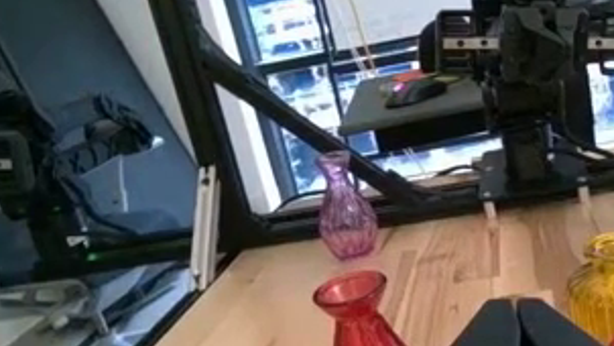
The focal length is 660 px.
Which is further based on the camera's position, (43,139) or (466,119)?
(466,119)

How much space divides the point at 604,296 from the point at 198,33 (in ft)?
1.892

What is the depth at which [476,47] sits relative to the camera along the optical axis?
55.0 cm

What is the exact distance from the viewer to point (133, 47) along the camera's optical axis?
3.018m

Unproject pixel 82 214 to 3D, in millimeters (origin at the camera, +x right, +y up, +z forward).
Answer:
(-309, -61, 1028)

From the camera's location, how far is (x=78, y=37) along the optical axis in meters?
2.892

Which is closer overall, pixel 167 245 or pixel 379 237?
pixel 379 237

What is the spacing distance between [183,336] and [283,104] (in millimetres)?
287

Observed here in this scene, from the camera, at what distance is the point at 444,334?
0.498 metres

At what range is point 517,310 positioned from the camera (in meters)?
0.094

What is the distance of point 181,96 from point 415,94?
1.765ft

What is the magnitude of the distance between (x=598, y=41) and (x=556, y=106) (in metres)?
0.152

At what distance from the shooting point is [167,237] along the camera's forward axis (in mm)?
924

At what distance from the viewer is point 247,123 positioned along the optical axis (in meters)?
0.872

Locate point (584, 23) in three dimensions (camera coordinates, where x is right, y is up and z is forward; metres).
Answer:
(0.229, 0.126, 0.521)

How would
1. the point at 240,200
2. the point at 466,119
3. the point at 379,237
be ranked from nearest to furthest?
the point at 379,237, the point at 240,200, the point at 466,119

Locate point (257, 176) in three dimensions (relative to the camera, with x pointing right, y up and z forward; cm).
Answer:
(-5.8, -0.5, 87.6)

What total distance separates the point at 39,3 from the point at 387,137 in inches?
82.18

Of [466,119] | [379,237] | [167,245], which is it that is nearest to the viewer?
[379,237]

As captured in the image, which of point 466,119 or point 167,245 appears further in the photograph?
point 466,119

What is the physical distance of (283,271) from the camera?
2.393ft

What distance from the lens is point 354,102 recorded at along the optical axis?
1269 mm

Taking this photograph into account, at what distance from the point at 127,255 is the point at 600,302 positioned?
694mm
